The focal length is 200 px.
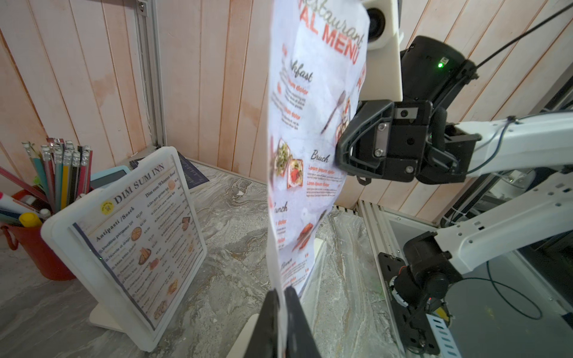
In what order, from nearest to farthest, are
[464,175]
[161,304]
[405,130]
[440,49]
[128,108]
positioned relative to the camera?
[405,130] → [440,49] → [464,175] → [161,304] → [128,108]

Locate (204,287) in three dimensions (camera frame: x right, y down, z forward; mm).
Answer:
(-136, 174, 358)

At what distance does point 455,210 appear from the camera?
25.73 inches

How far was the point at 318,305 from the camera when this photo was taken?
38.4 centimetres

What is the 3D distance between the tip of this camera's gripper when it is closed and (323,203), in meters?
0.080

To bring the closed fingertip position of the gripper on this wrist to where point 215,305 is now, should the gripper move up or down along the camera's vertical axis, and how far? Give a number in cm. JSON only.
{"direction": "down", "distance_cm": 14.4}

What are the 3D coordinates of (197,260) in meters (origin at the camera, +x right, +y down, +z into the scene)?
(-0.155, 0.134, 0.371)

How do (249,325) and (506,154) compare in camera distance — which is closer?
(506,154)

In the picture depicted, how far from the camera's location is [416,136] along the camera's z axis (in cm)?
17.4

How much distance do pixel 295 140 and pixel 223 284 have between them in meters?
0.344

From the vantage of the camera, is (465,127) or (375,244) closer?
(465,127)

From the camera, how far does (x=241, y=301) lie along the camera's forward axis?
1.163 feet

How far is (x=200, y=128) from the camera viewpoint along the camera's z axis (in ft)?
2.155

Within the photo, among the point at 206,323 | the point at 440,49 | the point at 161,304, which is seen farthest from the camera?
the point at 206,323

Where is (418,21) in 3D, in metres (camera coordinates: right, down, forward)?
(0.312, -0.344, 0.455)

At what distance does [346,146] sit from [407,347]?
0.412 metres

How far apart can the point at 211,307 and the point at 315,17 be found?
1.264ft

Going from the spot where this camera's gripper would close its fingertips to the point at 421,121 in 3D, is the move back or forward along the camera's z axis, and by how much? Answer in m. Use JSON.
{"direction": "forward", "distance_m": 0.081}

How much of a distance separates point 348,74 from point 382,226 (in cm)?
59.1

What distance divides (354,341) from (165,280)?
1.080ft

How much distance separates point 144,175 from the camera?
0.796 ft

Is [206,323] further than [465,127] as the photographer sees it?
Yes

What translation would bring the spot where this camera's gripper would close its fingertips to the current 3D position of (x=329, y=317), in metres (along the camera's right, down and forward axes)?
(0.090, 0.184, 0.277)

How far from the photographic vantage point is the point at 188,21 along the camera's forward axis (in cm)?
51.8

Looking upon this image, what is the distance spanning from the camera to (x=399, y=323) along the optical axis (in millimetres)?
390

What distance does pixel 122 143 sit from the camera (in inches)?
22.06

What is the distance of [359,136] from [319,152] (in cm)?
4.2
